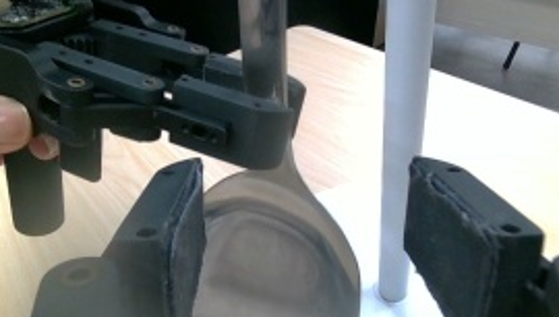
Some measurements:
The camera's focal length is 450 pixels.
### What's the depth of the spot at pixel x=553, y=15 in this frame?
136.8 cm

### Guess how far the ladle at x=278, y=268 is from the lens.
17.0 cm

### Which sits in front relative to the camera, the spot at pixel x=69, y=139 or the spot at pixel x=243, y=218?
the spot at pixel x=69, y=139

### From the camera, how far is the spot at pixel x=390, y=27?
18.6 cm

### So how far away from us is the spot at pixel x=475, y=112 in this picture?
46.3 cm

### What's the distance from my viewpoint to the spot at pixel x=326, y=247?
16.9 cm

